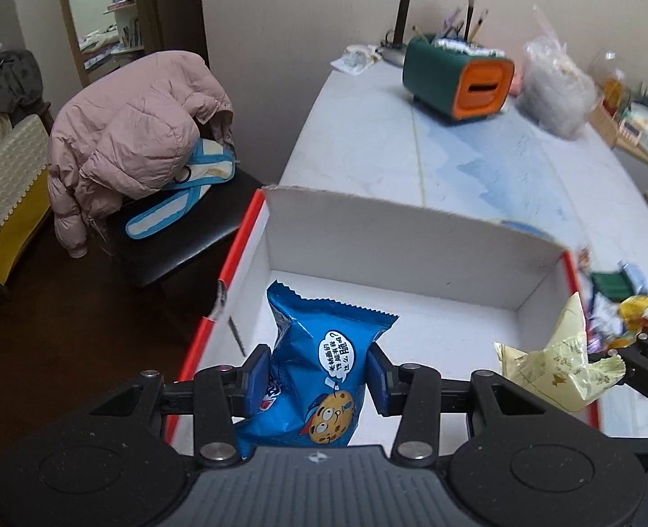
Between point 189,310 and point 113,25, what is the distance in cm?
353.0

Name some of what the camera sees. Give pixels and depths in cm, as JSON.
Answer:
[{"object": "blue cookie packet", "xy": [325, 372], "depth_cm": 12.2}, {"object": "pale yellow packet", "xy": [559, 363], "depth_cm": 14.1}, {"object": "white box", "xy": [410, 242], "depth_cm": 29.0}]

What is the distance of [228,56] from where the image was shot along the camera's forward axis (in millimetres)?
980

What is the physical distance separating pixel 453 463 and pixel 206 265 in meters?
1.208

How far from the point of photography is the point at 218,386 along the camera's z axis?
0.088m

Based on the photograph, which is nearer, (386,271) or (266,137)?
(386,271)

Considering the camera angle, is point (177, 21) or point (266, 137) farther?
point (177, 21)

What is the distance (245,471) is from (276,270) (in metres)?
0.298

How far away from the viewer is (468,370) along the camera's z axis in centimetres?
28.7

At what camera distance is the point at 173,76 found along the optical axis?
29.80 inches

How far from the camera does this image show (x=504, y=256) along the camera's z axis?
0.919 ft

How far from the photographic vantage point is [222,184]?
88.3 cm

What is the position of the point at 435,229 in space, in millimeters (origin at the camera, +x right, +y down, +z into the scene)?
(95, -29, 275)

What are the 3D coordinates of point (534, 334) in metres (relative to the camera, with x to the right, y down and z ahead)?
(0.206, 0.068, 0.277)

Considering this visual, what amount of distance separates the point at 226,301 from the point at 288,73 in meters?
1.048

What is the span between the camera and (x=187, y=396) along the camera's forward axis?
0.294ft

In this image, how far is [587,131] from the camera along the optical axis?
2.222 ft

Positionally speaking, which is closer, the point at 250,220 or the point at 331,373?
the point at 331,373
